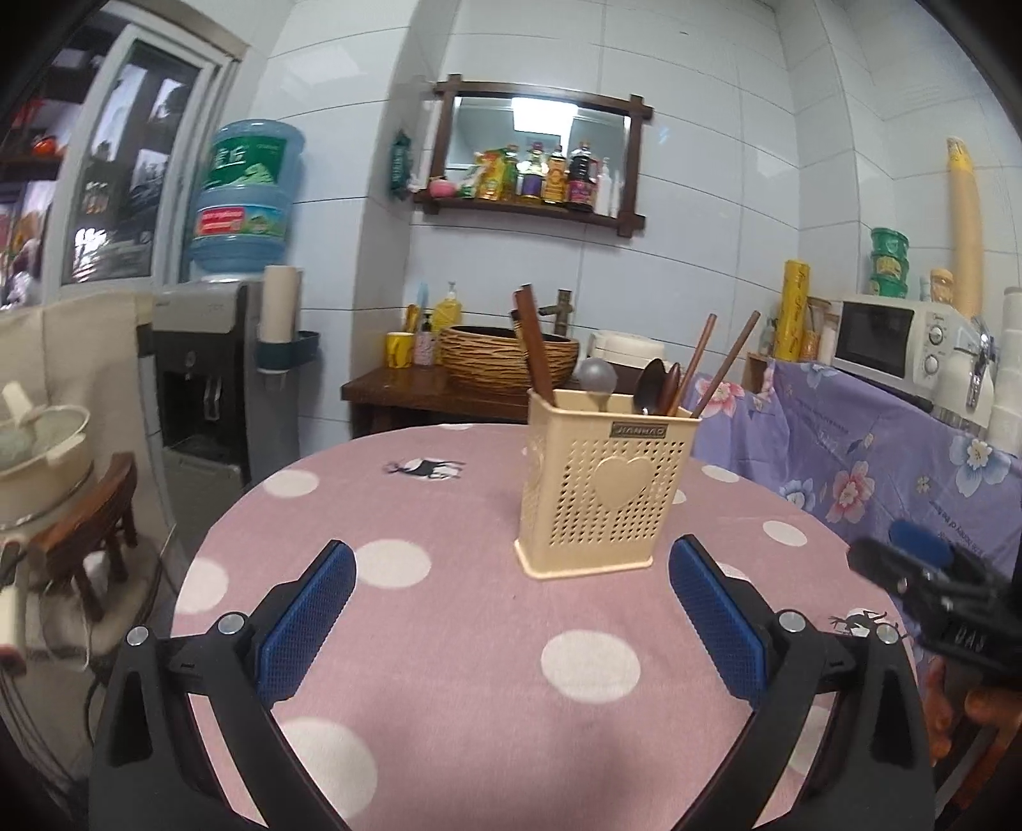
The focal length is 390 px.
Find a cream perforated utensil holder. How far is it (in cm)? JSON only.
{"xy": [601, 486], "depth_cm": 30.4}
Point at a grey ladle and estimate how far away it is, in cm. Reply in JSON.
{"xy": [598, 378], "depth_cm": 34.6}
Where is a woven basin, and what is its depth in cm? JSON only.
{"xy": [505, 357], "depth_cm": 89.2}
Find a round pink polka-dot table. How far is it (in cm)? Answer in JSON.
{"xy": [486, 691], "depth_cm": 20.7}
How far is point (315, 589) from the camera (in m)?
0.082
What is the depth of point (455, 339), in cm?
92.8
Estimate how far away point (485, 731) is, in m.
0.178
